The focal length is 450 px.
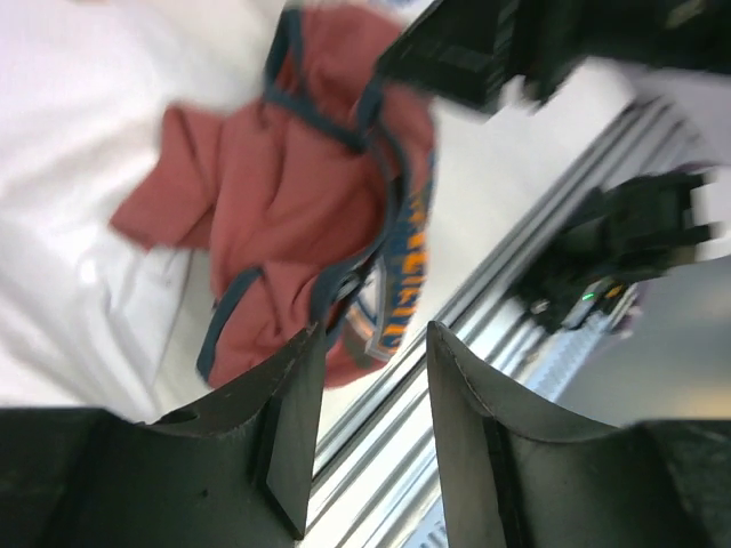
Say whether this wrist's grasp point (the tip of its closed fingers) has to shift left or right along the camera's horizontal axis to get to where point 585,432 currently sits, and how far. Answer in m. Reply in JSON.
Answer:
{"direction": "right", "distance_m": 0.030}

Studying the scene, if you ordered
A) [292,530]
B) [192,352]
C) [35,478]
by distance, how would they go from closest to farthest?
[35,478]
[292,530]
[192,352]

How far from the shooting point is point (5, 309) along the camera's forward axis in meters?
0.253

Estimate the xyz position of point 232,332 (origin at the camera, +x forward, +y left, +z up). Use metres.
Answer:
(0.284, 0.089, -0.037)

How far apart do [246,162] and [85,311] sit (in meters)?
0.157

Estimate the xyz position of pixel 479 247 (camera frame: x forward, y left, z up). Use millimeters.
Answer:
(467, -113, 29)

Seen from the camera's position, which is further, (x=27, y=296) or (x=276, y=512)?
(x=27, y=296)

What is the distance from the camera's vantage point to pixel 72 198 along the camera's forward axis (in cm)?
32.0

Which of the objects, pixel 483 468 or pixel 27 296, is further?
pixel 27 296

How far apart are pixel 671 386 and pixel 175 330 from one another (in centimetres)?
54.3

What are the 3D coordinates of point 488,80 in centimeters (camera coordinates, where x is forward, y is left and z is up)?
(21.3, -5.6, 9.3)

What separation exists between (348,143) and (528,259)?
0.801ft

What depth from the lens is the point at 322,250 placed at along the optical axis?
13.20 inches

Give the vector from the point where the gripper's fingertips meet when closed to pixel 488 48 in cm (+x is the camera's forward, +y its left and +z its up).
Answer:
(5.7, -5.4, 12.5)

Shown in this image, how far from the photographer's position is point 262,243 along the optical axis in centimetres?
32.2

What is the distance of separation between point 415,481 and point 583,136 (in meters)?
0.451

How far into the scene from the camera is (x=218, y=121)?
337mm

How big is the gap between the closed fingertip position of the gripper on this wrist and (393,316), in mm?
214

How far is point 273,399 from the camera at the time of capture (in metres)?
0.085

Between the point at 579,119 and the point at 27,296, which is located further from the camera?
the point at 579,119

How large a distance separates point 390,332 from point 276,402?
281 mm

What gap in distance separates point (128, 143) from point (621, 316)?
20.61 inches

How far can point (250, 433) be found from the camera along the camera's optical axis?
2.64 inches

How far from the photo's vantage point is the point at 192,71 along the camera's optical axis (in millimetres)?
347

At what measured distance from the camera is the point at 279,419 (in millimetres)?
84

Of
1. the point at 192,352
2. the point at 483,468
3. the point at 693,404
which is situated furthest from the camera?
the point at 693,404

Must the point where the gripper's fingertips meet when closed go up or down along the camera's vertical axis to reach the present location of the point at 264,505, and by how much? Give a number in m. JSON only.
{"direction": "down", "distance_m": 0.020}
